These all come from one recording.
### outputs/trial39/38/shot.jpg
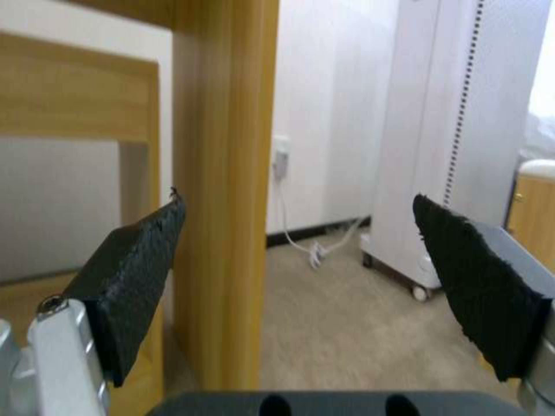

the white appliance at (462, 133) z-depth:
859 mm
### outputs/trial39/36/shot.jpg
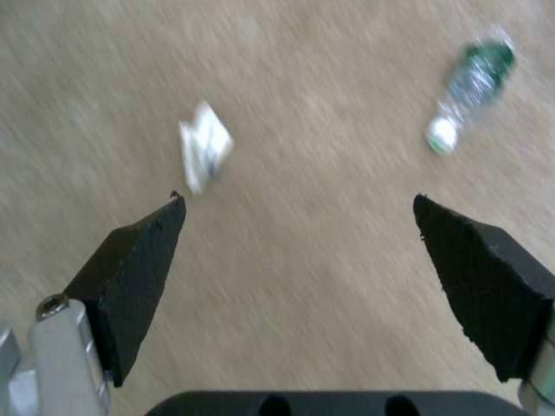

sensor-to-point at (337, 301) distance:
347 mm
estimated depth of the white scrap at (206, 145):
348 mm
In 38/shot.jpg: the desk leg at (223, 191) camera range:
435 mm
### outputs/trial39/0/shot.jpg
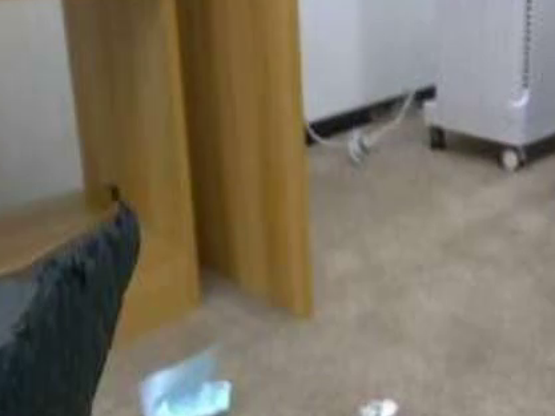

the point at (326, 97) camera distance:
1872 mm
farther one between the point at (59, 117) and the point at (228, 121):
The point at (59, 117)
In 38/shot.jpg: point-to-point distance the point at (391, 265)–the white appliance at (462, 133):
411 mm
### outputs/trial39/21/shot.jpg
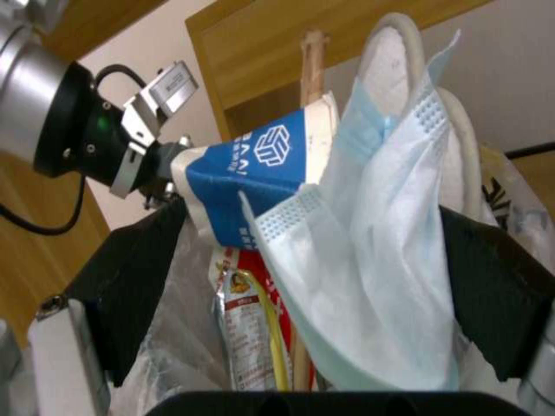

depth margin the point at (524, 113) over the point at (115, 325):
607 mm
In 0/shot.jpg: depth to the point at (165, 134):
1028 mm
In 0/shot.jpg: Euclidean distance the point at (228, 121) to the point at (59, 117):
506 mm
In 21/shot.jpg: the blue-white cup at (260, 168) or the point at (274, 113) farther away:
The point at (274, 113)
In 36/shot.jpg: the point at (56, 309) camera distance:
67 mm
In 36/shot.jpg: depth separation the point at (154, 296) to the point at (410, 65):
356 mm
